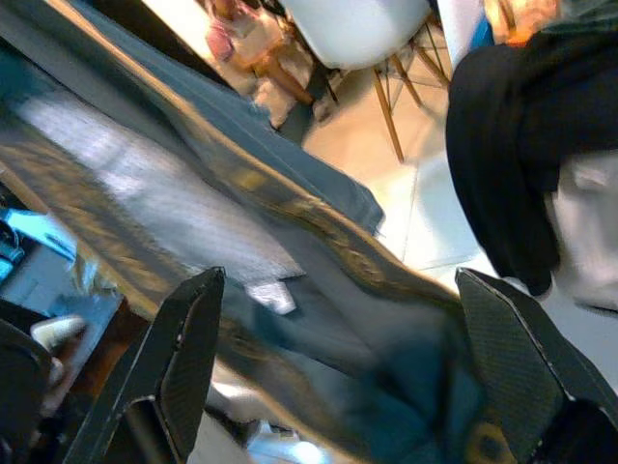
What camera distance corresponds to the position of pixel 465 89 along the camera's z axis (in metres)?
0.315

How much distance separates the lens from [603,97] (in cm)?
21.8

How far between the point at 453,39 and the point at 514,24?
0.378ft

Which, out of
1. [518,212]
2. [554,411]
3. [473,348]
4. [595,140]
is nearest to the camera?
[554,411]

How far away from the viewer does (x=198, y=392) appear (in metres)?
0.085

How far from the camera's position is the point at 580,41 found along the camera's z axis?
0.232 metres

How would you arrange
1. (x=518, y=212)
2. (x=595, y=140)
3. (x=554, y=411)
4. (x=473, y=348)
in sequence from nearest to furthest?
(x=554, y=411), (x=473, y=348), (x=595, y=140), (x=518, y=212)

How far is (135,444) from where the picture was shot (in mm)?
68

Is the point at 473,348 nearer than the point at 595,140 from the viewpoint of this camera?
Yes

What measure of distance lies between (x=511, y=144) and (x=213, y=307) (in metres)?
0.245

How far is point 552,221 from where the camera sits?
0.280 metres

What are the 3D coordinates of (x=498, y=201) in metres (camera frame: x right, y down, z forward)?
(0.144, -0.018, 0.299)

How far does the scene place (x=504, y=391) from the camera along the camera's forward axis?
0.086m

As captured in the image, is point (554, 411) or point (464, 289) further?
point (464, 289)

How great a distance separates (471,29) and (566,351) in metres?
0.508

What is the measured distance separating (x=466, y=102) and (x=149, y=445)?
0.315 metres

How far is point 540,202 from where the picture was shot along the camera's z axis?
0.280 m

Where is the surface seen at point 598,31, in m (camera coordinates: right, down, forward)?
(0.167, -0.113, 0.227)

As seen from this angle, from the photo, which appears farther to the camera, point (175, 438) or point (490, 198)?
point (490, 198)

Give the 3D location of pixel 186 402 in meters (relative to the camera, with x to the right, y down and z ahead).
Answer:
(-0.025, 0.036, 0.079)

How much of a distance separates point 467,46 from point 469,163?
0.806 feet

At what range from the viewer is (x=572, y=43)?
9.27 inches

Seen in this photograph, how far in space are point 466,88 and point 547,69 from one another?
77mm
